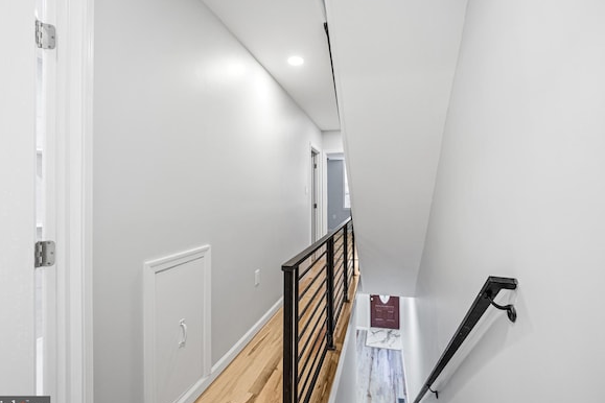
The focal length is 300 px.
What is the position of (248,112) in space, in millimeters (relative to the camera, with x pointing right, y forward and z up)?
(-469, 2650, 778)

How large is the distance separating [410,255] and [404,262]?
8.0 inches

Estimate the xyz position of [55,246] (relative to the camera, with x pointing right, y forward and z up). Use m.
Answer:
(-0.92, 1.17, -0.17)

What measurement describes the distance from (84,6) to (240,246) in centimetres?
180

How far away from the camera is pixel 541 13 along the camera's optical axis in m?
0.61

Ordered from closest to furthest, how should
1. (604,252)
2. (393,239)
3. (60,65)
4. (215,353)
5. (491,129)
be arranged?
(604,252) → (491,129) → (60,65) → (215,353) → (393,239)

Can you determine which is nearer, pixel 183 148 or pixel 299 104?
pixel 183 148

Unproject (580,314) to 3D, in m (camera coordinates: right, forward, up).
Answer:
(0.48, 0.51, -0.19)

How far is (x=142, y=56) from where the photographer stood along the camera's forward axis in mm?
1523

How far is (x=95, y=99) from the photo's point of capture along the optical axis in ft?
4.21

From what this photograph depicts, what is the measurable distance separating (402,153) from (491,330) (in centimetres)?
128

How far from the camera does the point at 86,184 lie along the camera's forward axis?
4.04 ft

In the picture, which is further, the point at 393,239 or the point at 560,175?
the point at 393,239

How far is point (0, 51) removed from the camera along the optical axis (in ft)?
3.26

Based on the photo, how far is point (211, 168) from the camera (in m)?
2.11

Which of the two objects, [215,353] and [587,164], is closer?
[587,164]

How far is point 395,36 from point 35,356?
1.96 m

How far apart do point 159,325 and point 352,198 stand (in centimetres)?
163

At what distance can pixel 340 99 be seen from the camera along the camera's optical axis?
1840 millimetres

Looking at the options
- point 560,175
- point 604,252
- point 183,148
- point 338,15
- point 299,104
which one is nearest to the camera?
point 604,252

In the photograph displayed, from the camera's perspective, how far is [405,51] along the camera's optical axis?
150 centimetres

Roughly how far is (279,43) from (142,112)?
4.77 ft

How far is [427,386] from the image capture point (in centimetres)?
206
